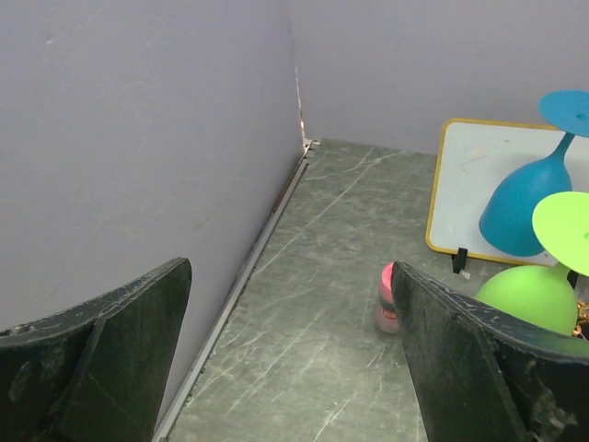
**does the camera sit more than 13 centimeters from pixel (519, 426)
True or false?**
False

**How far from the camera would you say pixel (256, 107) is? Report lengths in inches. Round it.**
That's 22 inches.

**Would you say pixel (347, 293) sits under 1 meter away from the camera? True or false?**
True

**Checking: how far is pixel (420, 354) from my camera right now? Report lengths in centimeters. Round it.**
It's about 12 centimeters away.

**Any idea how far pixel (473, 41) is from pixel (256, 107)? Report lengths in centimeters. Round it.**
35 centimeters

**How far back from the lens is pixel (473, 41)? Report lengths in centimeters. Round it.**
That's 55 centimeters.

